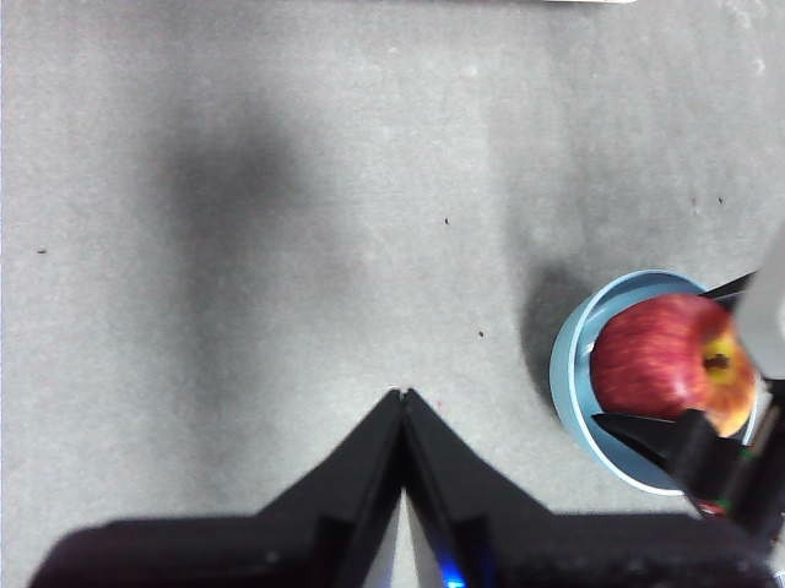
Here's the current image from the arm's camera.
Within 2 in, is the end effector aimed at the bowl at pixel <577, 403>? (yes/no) no
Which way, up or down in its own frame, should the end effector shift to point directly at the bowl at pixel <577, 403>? In the tool frame, the vertical direction toward the bowl at pixel <577, 403> is down.
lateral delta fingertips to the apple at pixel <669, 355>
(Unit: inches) I need to move sideways to line up with the apple at pixel <669, 355>, and the move is 5.2 in right.
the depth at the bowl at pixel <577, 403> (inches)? Relative to the camera, the bowl at pixel <577, 403> sits at a depth of 11.6 in.
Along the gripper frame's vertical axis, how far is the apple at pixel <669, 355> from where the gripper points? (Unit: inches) The gripper's vertical error to the apple at pixel <669, 355>, expressed in its own frame, is 2.2 in down.
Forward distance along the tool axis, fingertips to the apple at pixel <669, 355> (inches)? Along the tool axis, the apple at pixel <669, 355> sits beyond the tool tip by 5.8 in.
